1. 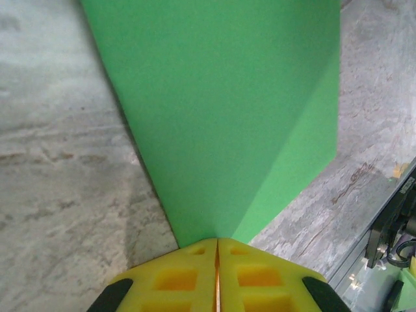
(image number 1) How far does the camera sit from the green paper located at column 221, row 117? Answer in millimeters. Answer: 76
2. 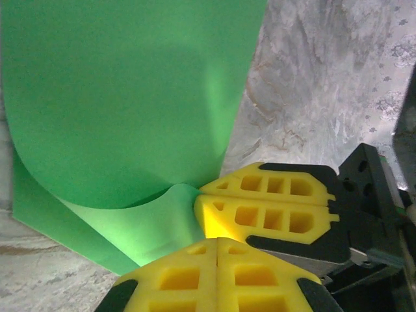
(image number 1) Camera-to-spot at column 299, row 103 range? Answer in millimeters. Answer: 101
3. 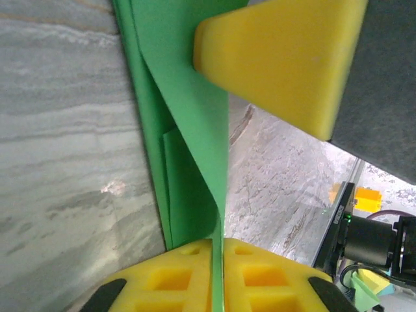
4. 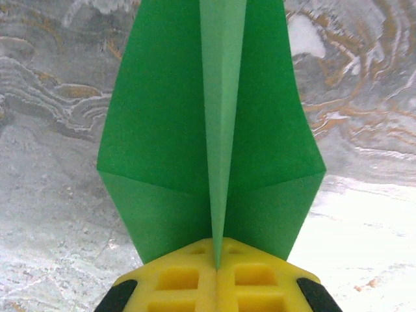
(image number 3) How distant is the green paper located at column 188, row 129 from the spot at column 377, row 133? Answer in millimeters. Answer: 50
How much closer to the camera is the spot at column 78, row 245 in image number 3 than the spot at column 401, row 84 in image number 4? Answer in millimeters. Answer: 56
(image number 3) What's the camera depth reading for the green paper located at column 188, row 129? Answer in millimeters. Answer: 79
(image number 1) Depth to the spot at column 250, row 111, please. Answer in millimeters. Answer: 84
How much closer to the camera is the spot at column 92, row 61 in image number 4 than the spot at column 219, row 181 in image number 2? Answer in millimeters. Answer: 33
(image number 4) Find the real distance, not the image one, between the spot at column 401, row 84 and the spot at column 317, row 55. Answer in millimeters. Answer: 44
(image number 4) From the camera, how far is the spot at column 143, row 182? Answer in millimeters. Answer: 87
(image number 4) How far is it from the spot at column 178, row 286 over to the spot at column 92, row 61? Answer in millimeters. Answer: 88
